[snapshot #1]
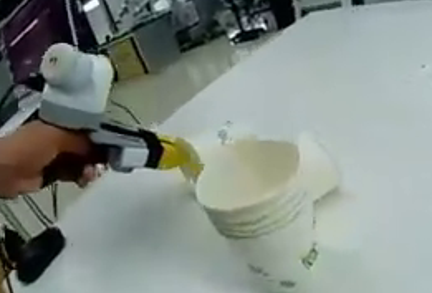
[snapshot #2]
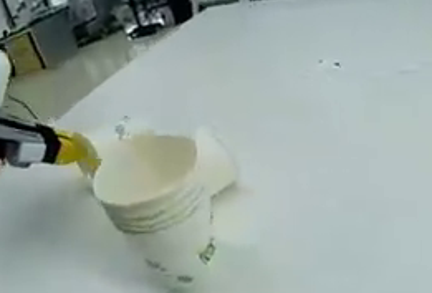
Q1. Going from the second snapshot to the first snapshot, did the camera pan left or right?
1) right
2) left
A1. 2

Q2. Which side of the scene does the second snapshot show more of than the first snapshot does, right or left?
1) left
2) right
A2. 2

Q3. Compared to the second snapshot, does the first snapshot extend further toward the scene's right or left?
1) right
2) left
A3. 2

